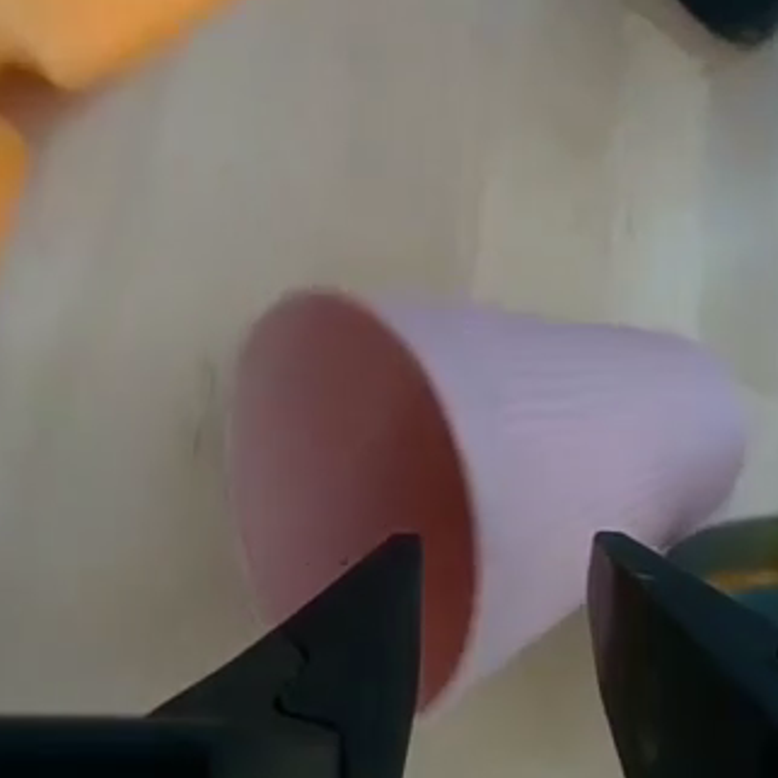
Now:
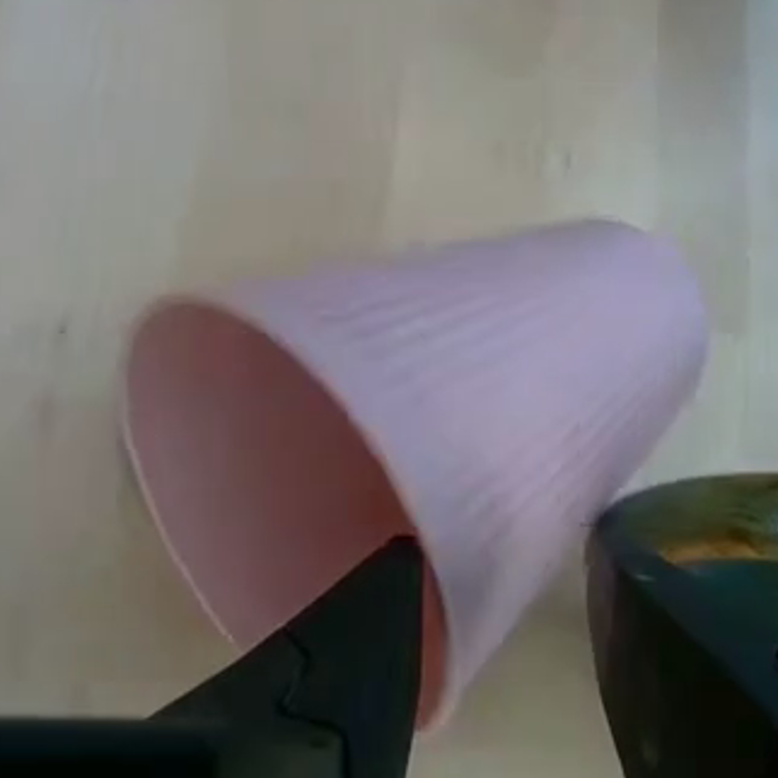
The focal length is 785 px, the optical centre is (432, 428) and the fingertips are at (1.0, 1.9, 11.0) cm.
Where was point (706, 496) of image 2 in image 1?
[774, 532]
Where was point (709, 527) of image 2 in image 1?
[777, 558]
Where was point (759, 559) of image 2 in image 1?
out of view
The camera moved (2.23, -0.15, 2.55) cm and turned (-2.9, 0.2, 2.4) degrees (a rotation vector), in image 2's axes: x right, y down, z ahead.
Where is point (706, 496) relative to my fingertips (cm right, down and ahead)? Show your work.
Match in image 1: (774, 532)
Lens distortion: small
Corrected for the turn = (774, 532) rotated by (2.9, -0.2, -2.4) degrees = (772, 477)
Parallax in x = 772 - 706 = 66 px
Pixels from centre = 772 - 432 = 340 px
Depth = (focal length * move right - pixels from centre * move ahead) / parallax = (785 * 2.23 - 340 * 2.55) / 66 = (1750.55 - 867) / 66 = 883.55 / 66 = 13.4 cm
Right of the camera = (x - centre x) * depth / focal length = (706 - 432) * 13.4 / 785 = 4.7 cm
Down from the camera = (y - centre y) * depth / focal length = (496 - 428) * 13.4 / 785 = 1.2 cm
Offset = (right, down, depth) - fingertips = (4.7, 1.2, 13.4) - (1.0, 1.9, 11.0) = (3.7, -0.7, 2.4) cm
Between the fingers? no
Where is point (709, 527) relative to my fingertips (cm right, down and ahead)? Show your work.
Match in image 1: (777, 558)
Lens distortion: small
Corrected for the turn = (777, 558) rotated by (2.9, -0.2, -2.4) degrees = (776, 503)
Parallax in x = 776 - 709 = 67 px
Pixels from centre = 776 - 432 = 344 px
Depth = (focal length * move right - pixels from centre * move ahead) / parallax = (785 * 2.23 - 344 * 2.55) / 67 = (1750.55 - 877.2) / 67 = 873.35 / 67 = 13.0 cm
Right of the camera = (x - centre x) * depth / focal length = (709 - 432) * 13.0 / 785 = 4.6 cm
Down from the camera = (y - centre y) * depth / focal length = (527 - 428) * 13.0 / 785 = 1.6 cm
Offset = (right, down, depth) - fingertips = (4.6, 1.6, 13.0) - (1.0, 1.9, 11.0) = (3.6, -0.3, 2.0) cm
Between the fingers? no
